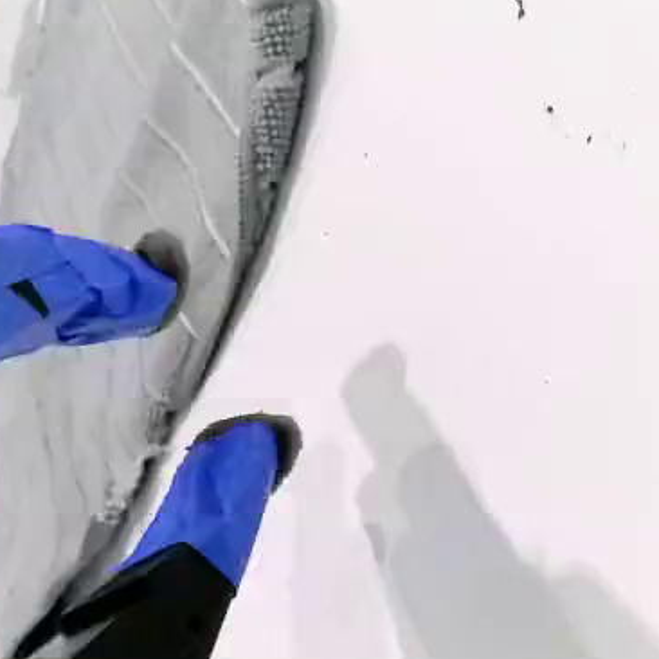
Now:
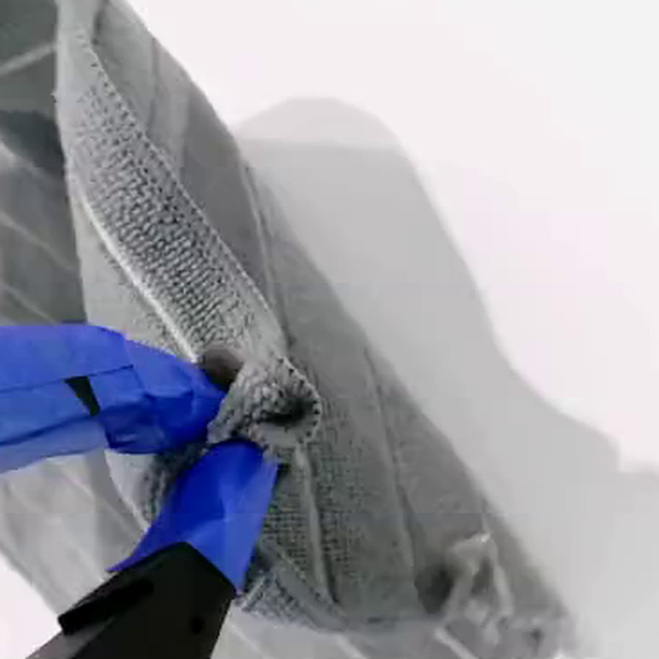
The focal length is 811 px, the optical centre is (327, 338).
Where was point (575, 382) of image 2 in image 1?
out of view
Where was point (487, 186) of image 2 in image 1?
out of view
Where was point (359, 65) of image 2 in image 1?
out of view
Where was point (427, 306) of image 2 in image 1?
out of view
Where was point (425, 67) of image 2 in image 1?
out of view
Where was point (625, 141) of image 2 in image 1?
out of view
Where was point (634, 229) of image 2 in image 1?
out of view
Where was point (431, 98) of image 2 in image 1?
out of view
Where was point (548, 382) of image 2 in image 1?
out of view
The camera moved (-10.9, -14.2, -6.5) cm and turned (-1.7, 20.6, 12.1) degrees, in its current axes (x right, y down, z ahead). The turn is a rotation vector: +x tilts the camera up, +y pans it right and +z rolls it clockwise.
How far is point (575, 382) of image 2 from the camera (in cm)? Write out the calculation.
Match in image 1: out of view, so can't triangulate
Depth by eye ≈ 19.7 cm
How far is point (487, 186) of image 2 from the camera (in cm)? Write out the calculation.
Match in image 1: out of view, so can't triangulate
Depth by eye ≈ 20.4 cm
